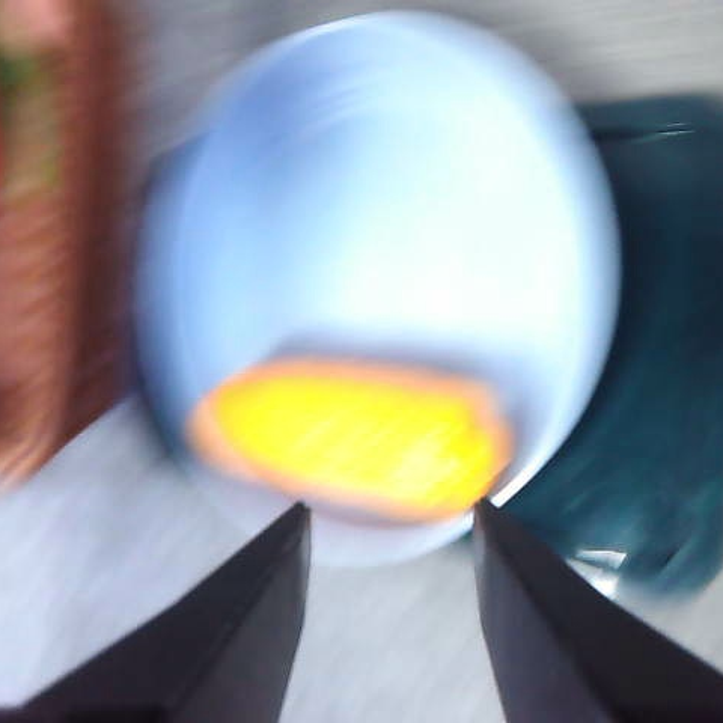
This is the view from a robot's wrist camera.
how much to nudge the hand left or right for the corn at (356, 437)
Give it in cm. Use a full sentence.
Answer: The lateral move that lines the hand up with the corn at (356, 437) is 1.3 cm left.
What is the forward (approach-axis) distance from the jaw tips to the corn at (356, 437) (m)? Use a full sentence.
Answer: Along the tool axis, the corn at (356, 437) sits beyond the tool tip by 0.106 m.
